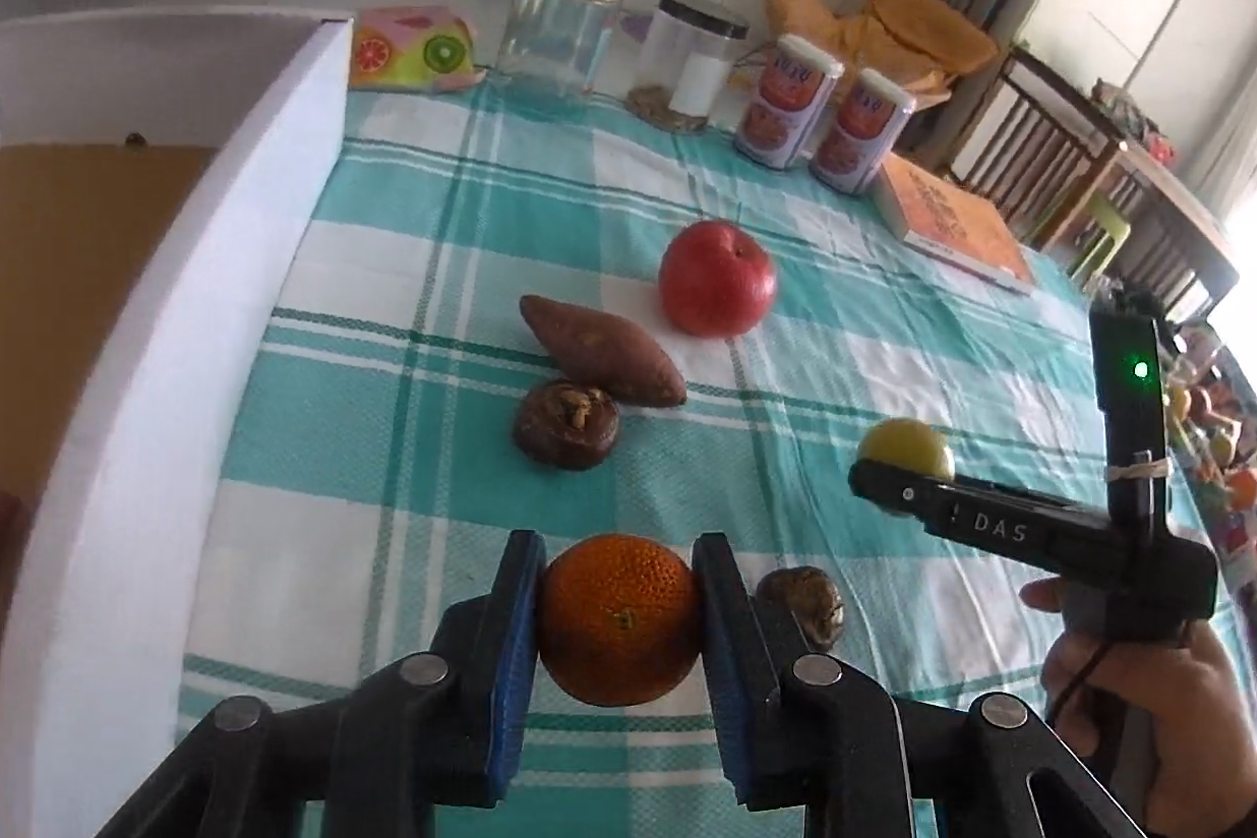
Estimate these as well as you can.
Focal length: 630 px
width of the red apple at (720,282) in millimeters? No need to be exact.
66 mm
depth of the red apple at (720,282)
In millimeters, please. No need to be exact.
330 mm
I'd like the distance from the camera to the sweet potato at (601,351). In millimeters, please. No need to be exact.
291 mm
